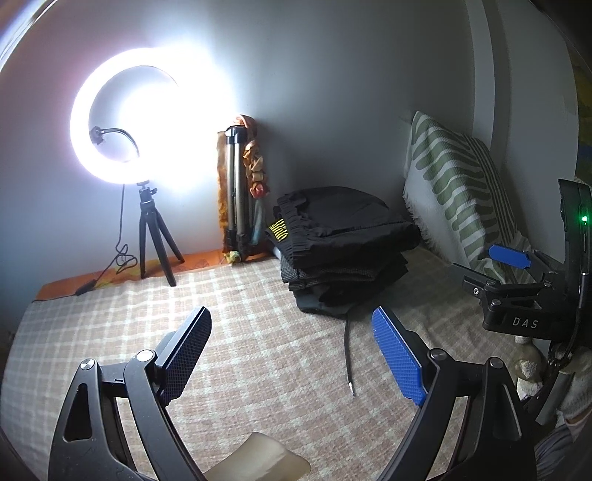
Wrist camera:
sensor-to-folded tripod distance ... 0.44 m.
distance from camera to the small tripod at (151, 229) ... 0.38 m.
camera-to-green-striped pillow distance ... 0.45 m.
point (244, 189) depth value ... 0.44 m.
